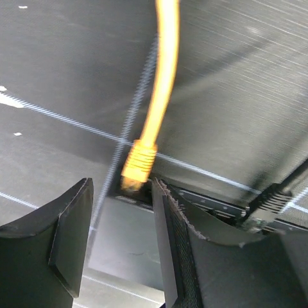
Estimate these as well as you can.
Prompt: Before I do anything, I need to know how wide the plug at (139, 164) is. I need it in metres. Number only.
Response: 0.015

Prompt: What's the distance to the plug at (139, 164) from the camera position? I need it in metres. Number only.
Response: 0.134

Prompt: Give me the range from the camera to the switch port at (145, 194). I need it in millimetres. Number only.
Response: 151

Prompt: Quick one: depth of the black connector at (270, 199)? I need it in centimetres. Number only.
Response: 13.2

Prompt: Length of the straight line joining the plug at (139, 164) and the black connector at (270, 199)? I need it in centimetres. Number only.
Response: 7.2

